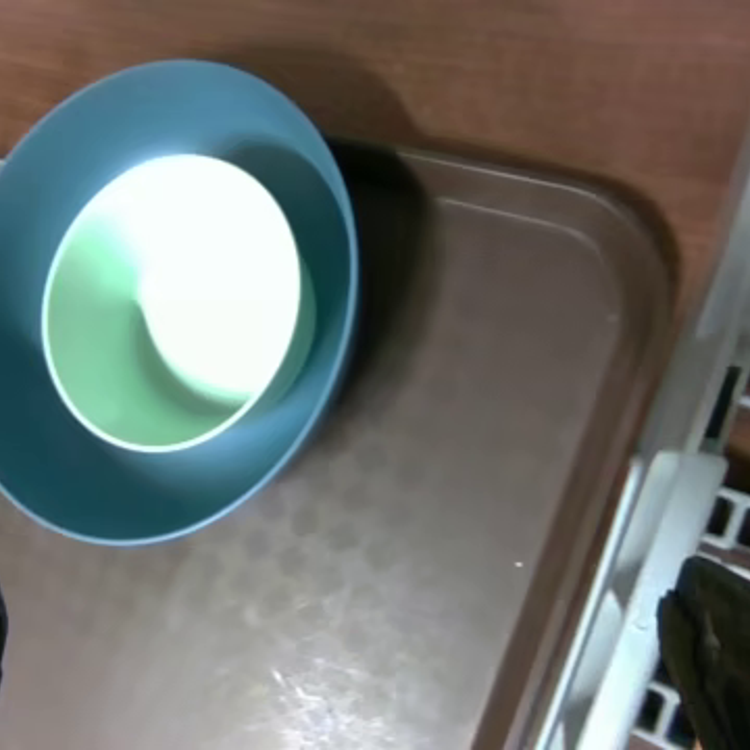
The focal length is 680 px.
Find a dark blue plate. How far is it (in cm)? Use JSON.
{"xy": [113, 496], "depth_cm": 29.4}
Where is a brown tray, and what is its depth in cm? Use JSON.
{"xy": [351, 621], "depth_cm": 27.2}
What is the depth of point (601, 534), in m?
0.236
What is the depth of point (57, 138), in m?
0.315
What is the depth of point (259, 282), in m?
0.305
